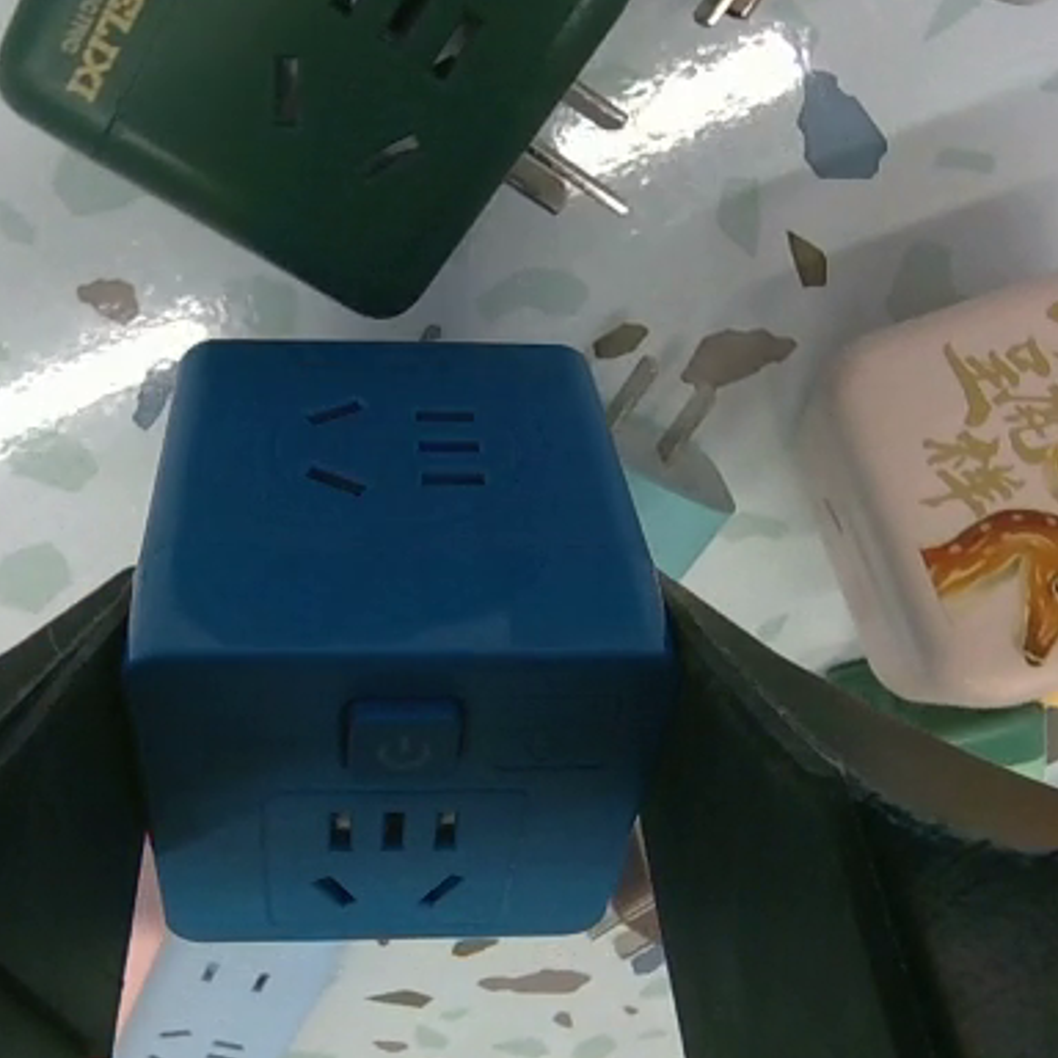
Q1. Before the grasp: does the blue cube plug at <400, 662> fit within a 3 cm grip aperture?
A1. No

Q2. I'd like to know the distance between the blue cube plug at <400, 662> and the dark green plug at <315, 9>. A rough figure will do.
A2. About 7 cm

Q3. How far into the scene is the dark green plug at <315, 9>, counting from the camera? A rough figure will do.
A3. About 12 cm

